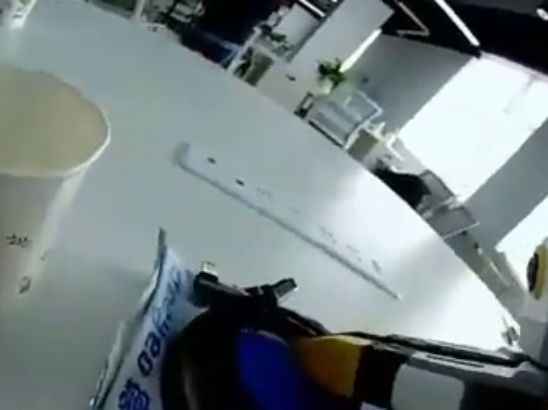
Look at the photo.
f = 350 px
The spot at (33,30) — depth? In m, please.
roughly 0.351m
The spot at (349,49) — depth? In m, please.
roughly 5.069m
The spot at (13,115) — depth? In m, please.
roughly 0.098m
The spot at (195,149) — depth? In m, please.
roughly 0.327m
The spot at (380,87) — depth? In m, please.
roughly 5.029m
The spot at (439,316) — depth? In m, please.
roughly 0.453m
